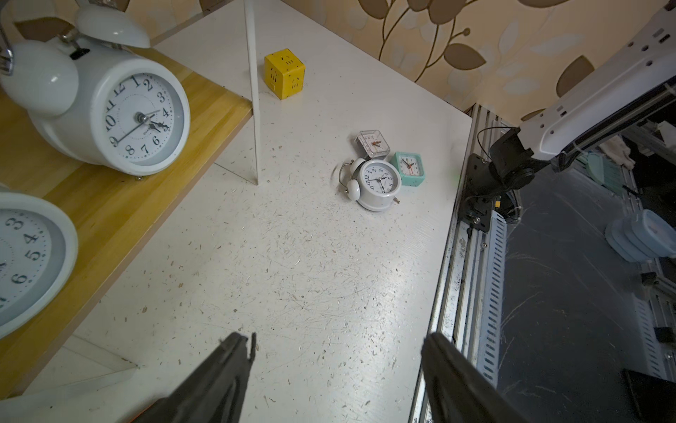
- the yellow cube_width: 8.7 cm
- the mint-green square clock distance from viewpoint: 49.0 cm
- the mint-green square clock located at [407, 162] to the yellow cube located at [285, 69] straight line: 29.8 cm
